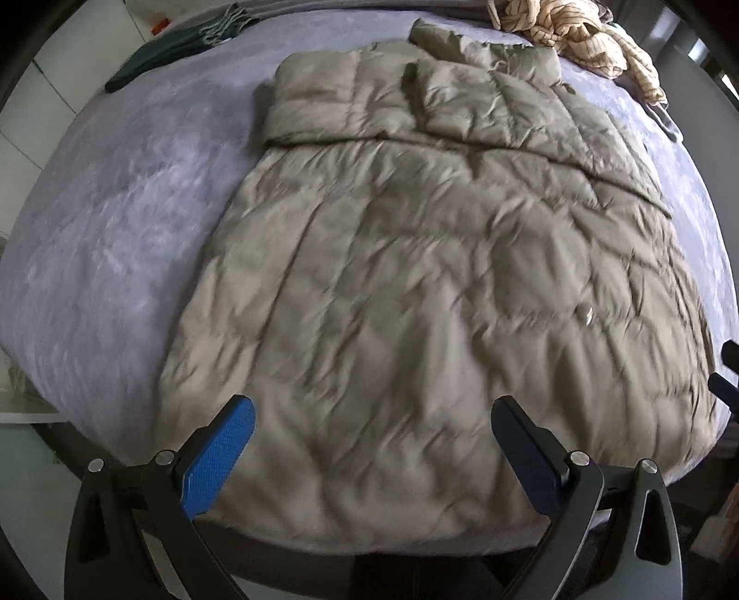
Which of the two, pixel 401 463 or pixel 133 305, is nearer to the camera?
pixel 401 463

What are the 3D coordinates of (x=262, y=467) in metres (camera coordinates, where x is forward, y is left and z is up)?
(0.160, 0.073, -0.103)

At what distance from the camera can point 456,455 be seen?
152 millimetres

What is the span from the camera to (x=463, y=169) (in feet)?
0.695

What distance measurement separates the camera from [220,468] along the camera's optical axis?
0.237 feet

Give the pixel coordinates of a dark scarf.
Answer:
[184, 41]

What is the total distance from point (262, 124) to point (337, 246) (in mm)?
210

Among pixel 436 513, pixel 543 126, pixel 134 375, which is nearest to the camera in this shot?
pixel 436 513

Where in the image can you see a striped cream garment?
[577, 33]

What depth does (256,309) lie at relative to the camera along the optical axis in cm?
17.7

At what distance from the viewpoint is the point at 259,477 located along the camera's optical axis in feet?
0.520

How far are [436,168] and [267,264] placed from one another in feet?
0.503

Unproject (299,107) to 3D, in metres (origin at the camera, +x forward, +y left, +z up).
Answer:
(0.236, 0.075, 0.217)

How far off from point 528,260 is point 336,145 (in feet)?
0.634

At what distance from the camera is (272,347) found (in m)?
0.168

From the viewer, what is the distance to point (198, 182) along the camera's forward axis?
9.53 inches

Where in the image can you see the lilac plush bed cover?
(115,221)

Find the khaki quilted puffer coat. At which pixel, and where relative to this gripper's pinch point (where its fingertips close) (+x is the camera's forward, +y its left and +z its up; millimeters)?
(415,276), offset (44, -28, 58)

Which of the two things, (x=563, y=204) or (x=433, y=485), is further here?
(x=563, y=204)

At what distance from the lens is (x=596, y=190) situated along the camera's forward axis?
20.3cm

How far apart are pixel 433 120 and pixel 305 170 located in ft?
0.461
